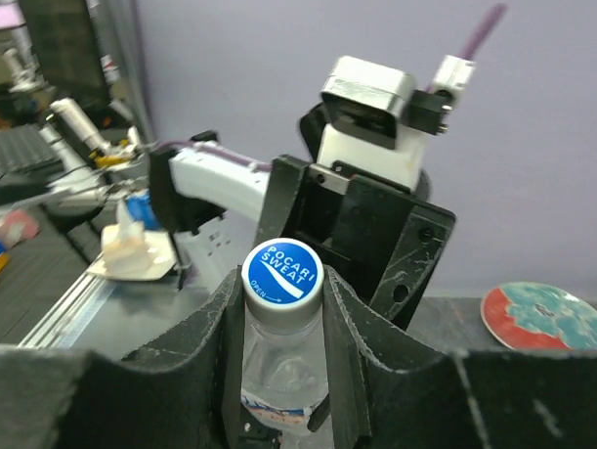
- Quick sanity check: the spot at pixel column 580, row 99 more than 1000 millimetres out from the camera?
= No.
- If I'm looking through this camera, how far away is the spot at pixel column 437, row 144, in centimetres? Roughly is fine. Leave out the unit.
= 73
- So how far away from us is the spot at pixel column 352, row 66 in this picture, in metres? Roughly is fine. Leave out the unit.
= 0.19
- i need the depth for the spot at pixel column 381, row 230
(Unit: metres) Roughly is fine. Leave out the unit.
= 0.22
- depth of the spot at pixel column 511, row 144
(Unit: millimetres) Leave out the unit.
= 708
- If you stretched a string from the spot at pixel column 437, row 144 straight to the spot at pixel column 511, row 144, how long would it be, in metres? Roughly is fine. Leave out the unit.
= 0.13
